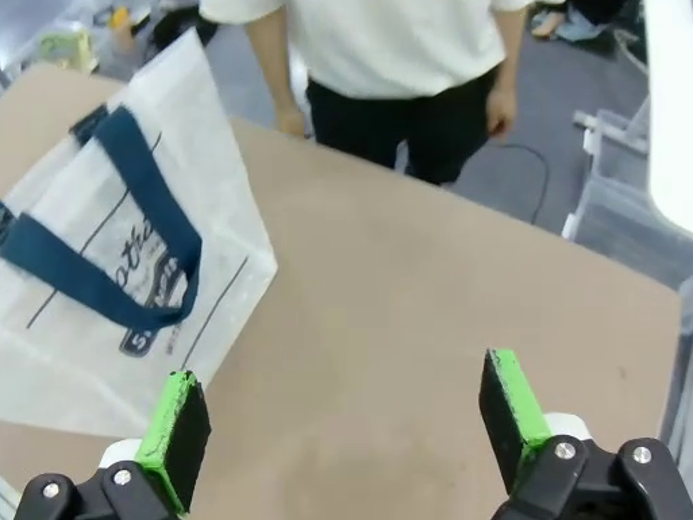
the bag at (96,284) distance from viewpoint: 34.9 cm
3D dist the spot at pixel (127,65) to the bag at (96,284): 210.9 cm
the spot at pixel (54,169) observed depth: 32.9 cm
the spot at pixel (127,65) observed depth: 204.0 cm
real distance the spot at pixel (54,169) to the spot at pixel (399,242): 39.5 cm
depth at the spot at pixel (627,12): 201.2 cm
